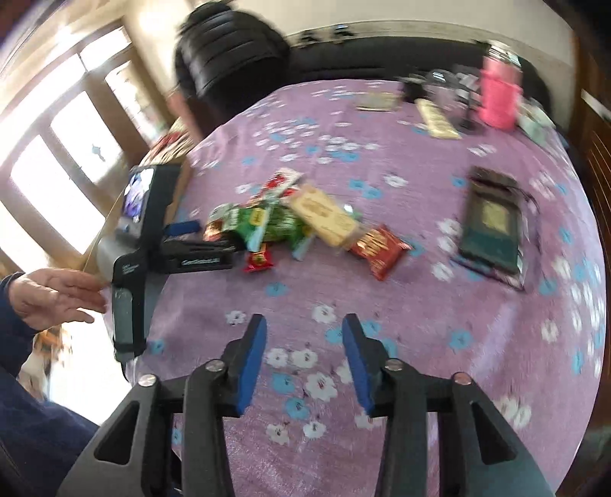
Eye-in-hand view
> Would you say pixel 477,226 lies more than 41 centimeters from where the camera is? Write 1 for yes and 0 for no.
0
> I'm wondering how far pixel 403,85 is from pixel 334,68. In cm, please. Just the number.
116.8
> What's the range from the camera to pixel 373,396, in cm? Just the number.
6.7
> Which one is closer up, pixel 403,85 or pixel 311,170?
pixel 311,170
